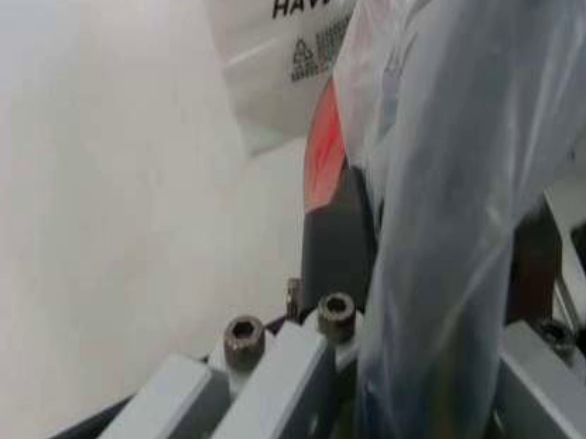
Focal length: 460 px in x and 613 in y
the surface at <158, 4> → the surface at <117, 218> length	0.179m
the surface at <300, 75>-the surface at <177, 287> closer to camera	The surface at <300, 75>
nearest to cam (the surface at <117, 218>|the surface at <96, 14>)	The surface at <96, 14>
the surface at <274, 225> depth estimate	0.549m
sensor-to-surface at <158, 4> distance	0.420m
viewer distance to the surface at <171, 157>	0.485m
